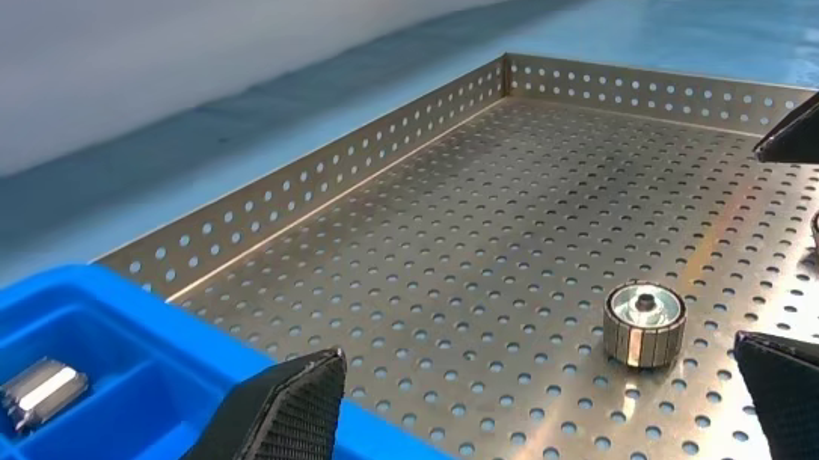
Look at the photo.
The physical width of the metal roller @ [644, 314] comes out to 3.3 cm.
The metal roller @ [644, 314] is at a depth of 25.9 cm.
